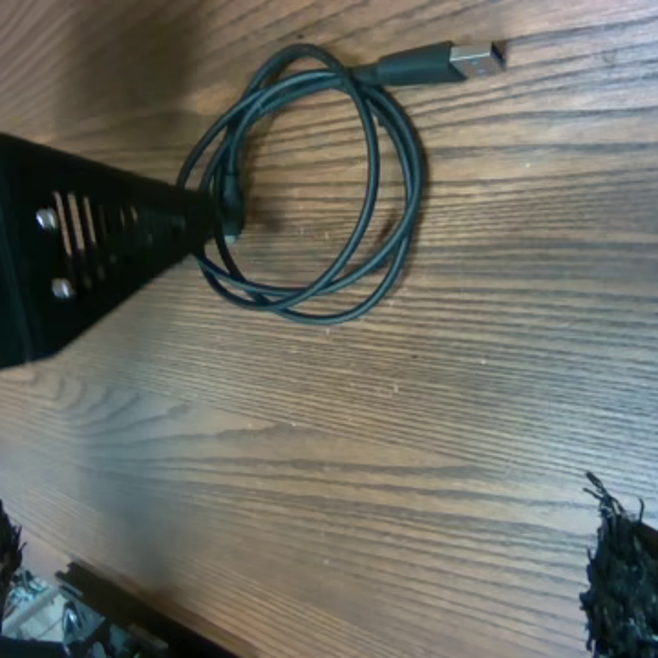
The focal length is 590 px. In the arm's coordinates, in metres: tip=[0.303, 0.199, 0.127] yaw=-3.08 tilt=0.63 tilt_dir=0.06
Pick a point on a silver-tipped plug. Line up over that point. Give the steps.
Silver-tipped plug: pixel (465, 61)
Spot straight below the gripper: (553, 294)
Offset right in the picture ≈ -0.034 m
Offset up in the picture ≈ 0.071 m
Picture right, in the arm's axes = (cos(yaw), sin(yaw)) = (cos(-3.08), sin(-3.08)) = (-0.998, -0.062)
Picture up, in the arm's axes = (-sin(yaw), cos(yaw)) = (0.062, -0.998)
Move = offset right · picture right + offset up · picture up = -0.034 · (-0.998, -0.062) + 0.071 · (0.062, -0.998) = (0.038, -0.069) m
Goal = tip + move = (0.303, 0.199) + (0.038, -0.069) = (0.341, 0.130) m
Length of the move = √(0.038² + (-0.069)²) = 0.079 m
Lined up to begin with (within 0.02 m)? 0.079 ≥ 0.02, so no
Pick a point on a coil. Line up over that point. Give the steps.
Coil: pixel (392, 203)
Spot straight below the gripper: (553, 294)
Offset right in the picture ≈ -0.063 m
Offset up in the picture ≈ 0.022 m
Picture right, in the arm's axes = (cos(yaw), sin(yaw)) = (cos(-3.08), sin(-3.08)) = (-0.998, -0.062)
Picture up, in the arm's axes = (-sin(yaw), cos(yaw)) = (0.062, -0.998)
Move = offset right · picture right + offset up · picture up = -0.063 · (-0.998, -0.062) + 0.022 · (0.062, -0.998) = (0.064, -0.018) m
Goal = tip + move = (0.303, 0.199) + (0.064, -0.018) = (0.367, 0.181) m
Length of the move = √(0.064² + (-0.018)²) = 0.066 m
Lined up to begin with (within 0.02 m)? 0.066 ≥ 0.02, so no
